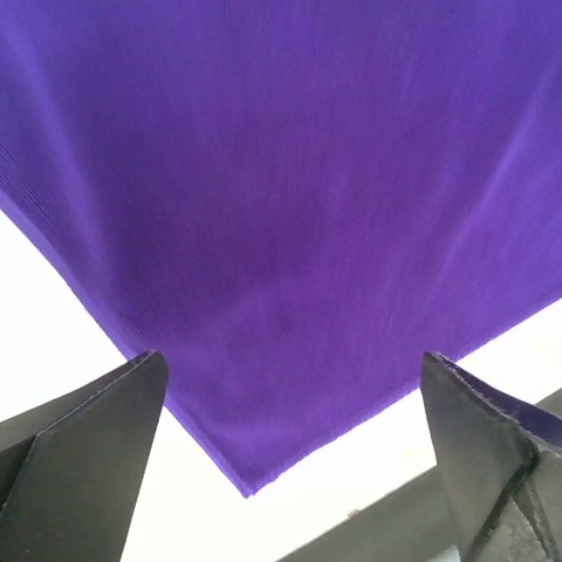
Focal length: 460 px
For the fingertips to be even with the cloth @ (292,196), the arm must advance 7.7 cm.
